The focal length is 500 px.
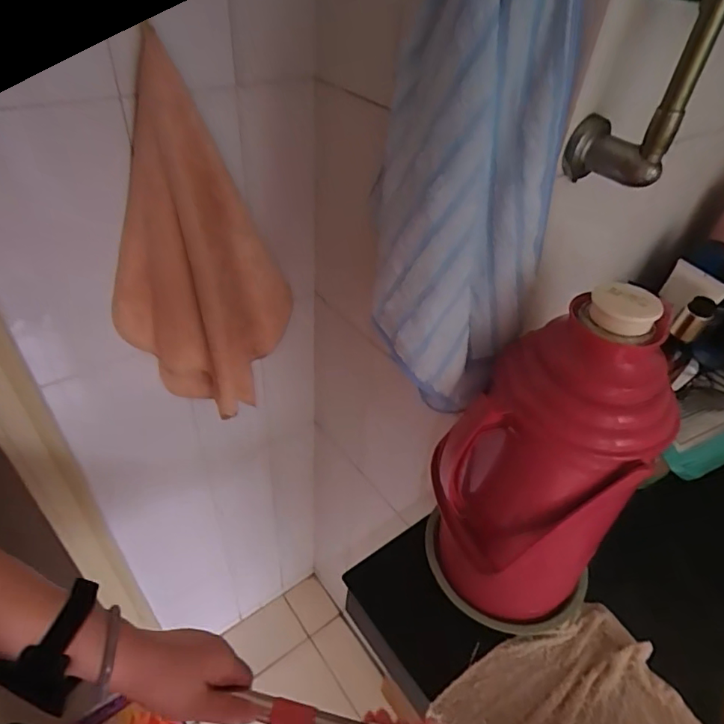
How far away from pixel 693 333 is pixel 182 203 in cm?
54.5

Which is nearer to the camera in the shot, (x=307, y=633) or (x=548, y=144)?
(x=548, y=144)

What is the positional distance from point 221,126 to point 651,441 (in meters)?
0.559

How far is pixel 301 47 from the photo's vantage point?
0.473m

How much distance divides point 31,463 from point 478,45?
678 mm

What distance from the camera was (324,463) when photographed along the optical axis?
1068mm

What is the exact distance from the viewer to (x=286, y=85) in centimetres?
56.3

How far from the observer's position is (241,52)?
1.872 feet

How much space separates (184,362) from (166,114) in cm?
29.8

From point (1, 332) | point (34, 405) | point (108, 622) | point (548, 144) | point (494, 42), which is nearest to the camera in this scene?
point (494, 42)

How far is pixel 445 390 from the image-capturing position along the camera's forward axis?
1.470 feet

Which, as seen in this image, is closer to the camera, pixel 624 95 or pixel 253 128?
pixel 624 95

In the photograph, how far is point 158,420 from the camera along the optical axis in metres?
0.771

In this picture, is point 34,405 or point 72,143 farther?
point 34,405

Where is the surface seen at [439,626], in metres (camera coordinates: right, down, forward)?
(0.088, 0.300, 0.572)

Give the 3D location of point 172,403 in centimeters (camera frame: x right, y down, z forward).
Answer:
(-28.9, 6.3, 76.8)

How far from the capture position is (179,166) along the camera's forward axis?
49.0 cm

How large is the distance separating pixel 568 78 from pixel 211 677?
55.9cm

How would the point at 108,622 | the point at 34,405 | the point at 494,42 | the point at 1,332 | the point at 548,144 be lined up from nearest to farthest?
the point at 494,42 < the point at 548,144 < the point at 108,622 < the point at 1,332 < the point at 34,405

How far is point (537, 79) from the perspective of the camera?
359mm

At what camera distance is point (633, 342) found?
36.9 cm

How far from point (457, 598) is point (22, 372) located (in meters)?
0.549

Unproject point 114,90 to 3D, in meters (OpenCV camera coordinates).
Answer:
(-0.235, -0.258, 0.479)
